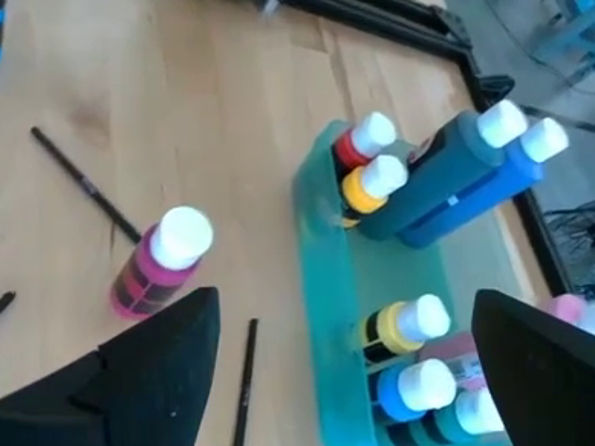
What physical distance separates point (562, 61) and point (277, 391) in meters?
3.686

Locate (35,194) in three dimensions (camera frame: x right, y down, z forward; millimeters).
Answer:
(-166, -18, 318)

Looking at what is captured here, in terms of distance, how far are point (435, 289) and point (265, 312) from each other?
0.186 metres

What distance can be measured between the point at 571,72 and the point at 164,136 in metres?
3.680

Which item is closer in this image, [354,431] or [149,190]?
[354,431]

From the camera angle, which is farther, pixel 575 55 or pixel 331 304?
pixel 575 55

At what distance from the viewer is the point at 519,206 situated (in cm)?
60.7

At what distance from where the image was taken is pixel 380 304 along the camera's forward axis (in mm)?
426

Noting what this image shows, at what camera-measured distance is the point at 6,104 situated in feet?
1.096

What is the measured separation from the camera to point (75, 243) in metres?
0.316

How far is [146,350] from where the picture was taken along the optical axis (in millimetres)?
74

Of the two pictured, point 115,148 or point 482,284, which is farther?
point 482,284

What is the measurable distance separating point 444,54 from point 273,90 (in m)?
0.319

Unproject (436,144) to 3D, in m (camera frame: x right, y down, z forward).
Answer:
(0.105, -0.060, 0.374)

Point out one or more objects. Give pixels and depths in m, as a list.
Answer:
- teal tray (331,411): 0.335 m
- pink bottle (162,260): 0.250 m

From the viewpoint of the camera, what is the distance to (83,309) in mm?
302

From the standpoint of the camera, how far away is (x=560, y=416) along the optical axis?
2.97 inches

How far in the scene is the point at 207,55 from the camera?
1.480 ft
